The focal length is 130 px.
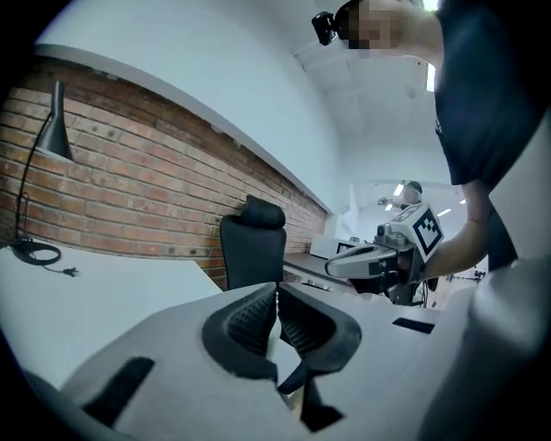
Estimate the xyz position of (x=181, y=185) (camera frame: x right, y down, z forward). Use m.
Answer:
(-0.437, -0.162, 0.506)

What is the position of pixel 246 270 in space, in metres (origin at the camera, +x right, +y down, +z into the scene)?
(-0.166, 0.280, 0.685)

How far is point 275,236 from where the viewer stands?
903 mm

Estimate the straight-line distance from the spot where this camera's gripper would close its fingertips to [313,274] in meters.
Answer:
0.83

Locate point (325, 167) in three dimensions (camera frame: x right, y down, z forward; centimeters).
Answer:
(63.3, -69.6, 156.1)

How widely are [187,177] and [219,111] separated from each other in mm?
345

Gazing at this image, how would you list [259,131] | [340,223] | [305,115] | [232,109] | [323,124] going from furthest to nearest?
[340,223]
[323,124]
[305,115]
[259,131]
[232,109]

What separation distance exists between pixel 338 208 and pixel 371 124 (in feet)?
5.88

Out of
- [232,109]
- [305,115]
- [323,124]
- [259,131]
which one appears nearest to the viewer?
[232,109]

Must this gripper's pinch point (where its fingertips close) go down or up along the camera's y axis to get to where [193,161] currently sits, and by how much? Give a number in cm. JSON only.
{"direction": "up", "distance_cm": 34.1}

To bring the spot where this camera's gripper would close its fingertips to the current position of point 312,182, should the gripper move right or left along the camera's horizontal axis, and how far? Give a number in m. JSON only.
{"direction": "right", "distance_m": 0.357}

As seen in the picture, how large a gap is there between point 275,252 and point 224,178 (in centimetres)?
58.0

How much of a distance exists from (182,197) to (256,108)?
2.121ft

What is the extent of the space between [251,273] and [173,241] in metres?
0.44

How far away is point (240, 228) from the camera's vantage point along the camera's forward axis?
2.271 ft

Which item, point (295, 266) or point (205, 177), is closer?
point (205, 177)

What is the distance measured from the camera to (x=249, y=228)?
2.416 feet

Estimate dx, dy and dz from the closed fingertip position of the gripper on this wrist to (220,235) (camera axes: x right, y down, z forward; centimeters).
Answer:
(-28.2, 2.0, 49.6)

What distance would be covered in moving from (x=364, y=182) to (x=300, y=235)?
5.591 feet

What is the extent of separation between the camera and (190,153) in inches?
20.25

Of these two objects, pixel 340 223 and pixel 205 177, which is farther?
pixel 340 223

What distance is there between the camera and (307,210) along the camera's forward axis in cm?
157.3

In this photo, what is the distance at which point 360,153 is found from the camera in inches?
81.01

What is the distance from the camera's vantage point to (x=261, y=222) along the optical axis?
0.78m

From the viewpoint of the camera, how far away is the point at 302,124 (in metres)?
1.04

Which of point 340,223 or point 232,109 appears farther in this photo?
point 340,223

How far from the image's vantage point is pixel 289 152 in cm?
91.5
